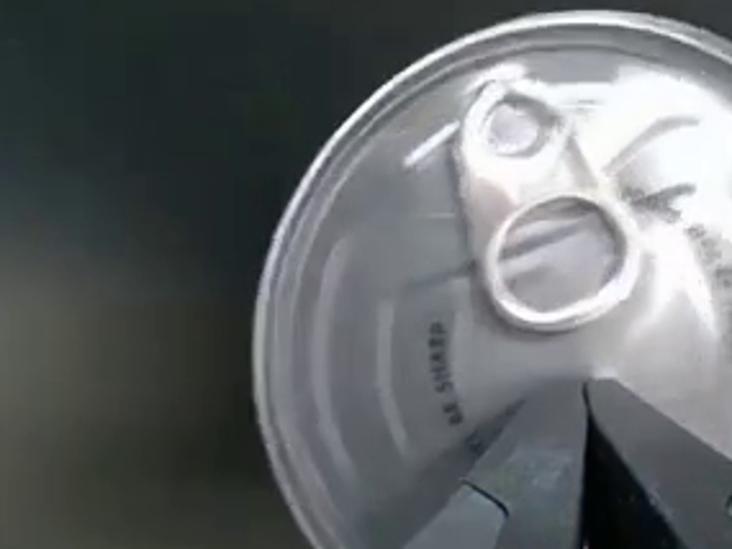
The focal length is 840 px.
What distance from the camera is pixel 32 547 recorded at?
138 mm

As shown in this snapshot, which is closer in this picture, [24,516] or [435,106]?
[435,106]

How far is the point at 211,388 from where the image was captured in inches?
5.43

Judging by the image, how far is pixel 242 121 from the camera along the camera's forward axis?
137 millimetres

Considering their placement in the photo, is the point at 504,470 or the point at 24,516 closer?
the point at 504,470

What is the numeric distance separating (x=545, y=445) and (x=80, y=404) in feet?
0.273

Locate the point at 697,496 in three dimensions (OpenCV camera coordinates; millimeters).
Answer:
(29, 19, 68)

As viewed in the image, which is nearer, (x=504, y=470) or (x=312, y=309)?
(x=504, y=470)

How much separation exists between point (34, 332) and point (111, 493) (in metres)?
0.028

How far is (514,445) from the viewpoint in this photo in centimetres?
8.2

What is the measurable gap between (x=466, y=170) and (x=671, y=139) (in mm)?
26

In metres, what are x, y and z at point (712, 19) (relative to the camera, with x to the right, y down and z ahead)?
(0.061, -0.045, 0.139)

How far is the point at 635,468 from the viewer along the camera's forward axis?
0.075 m

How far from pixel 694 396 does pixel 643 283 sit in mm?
15

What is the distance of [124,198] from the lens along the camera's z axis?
0.448ft

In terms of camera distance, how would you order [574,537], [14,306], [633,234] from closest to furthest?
[574,537], [633,234], [14,306]

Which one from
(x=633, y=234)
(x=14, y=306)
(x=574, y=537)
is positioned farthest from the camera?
(x=14, y=306)

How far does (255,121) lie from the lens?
137 mm

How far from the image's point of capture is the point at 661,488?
0.229 ft

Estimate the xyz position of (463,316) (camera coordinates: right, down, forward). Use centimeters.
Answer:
(1.2, 0.5, 9.7)

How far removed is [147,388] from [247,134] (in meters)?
0.043

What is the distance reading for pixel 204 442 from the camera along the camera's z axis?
0.138 metres
